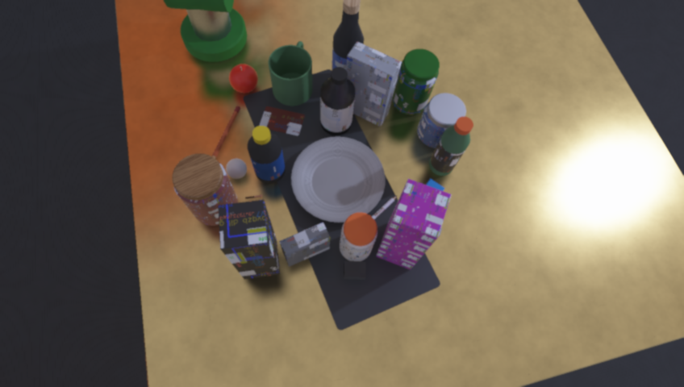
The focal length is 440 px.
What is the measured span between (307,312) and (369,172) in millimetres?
297

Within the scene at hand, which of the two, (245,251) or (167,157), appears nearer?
(245,251)

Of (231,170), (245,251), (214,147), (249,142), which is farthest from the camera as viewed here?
(214,147)

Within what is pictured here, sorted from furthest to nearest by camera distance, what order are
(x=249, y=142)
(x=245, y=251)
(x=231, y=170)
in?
(x=231, y=170)
(x=249, y=142)
(x=245, y=251)

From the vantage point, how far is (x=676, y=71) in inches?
81.87

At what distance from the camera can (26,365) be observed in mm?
1464

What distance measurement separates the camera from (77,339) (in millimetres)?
1502

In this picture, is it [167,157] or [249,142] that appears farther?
[167,157]

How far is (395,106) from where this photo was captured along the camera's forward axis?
3.089 feet

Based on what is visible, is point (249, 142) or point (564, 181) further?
point (564, 181)

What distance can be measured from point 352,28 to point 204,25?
33.0 cm

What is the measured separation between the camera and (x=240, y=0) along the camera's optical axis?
3.444 feet

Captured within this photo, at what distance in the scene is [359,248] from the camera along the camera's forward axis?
726 millimetres

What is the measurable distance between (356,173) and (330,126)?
109mm

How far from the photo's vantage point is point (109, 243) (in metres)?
1.636

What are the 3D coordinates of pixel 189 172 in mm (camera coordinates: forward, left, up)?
(719, 251, 35)

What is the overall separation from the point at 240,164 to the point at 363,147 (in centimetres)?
24.5

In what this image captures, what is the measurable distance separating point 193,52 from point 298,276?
54.5 cm

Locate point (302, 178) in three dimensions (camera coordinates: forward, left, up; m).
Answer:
(0.863, 0.077, 0.029)

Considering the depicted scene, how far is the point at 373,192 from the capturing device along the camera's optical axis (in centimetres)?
85.6

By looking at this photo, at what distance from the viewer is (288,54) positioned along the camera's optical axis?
35.94 inches

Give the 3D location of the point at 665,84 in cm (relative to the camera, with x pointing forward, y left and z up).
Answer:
(204.7, -151.7, 51.2)

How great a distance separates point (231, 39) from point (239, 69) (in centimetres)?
10.3
